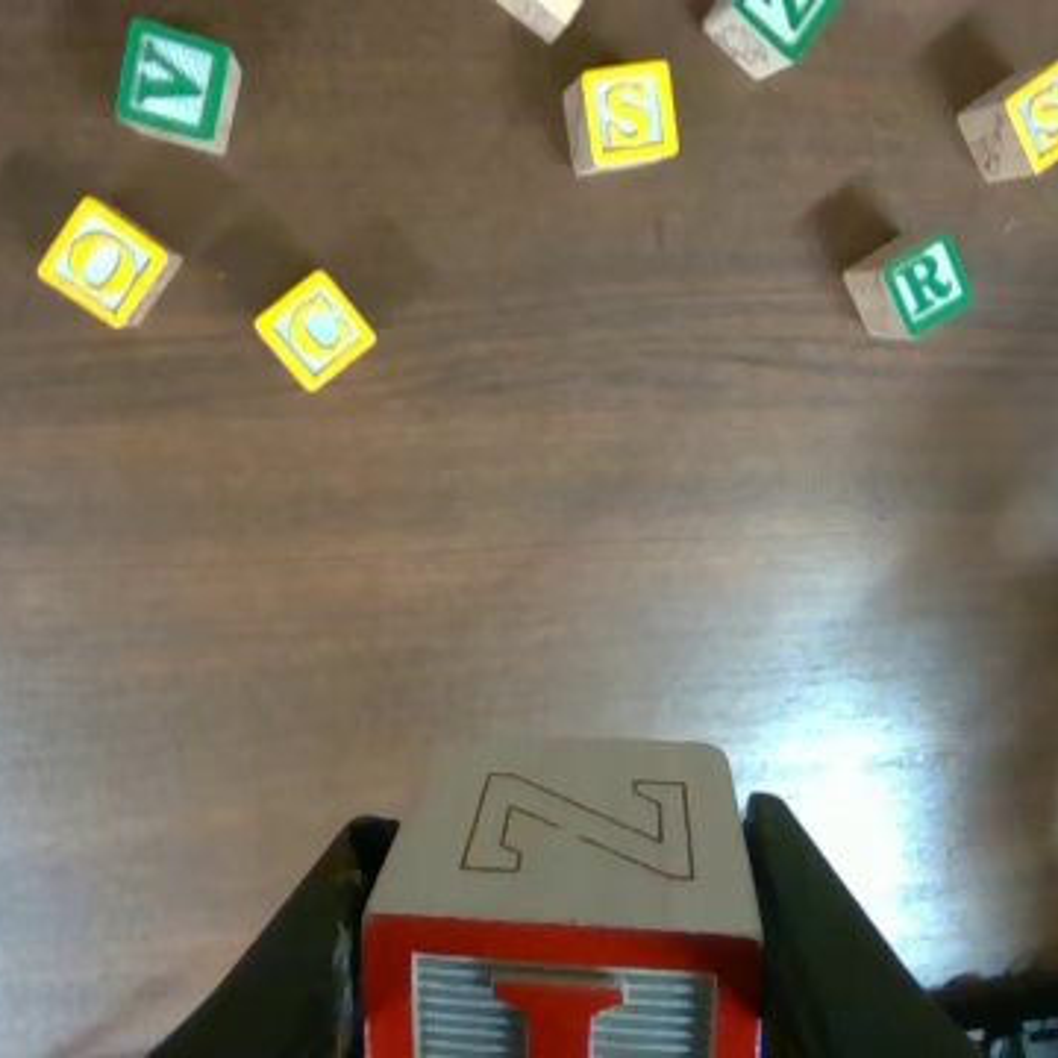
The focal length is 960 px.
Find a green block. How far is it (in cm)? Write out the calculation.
Pixel: (180, 74)
Edge pixels: (125, 70), (232, 101)
Span in the image = √((232 − 125)² + (101 − 70)²) = 111 px
Physical span ≈ 3.3 cm
Distance from the camera = focal length × physical span ÷ span in the image = 960 × 3.3 ÷ 111 = 28.5 cm
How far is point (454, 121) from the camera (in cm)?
34.2
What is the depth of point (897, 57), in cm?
36.8
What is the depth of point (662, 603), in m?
0.405
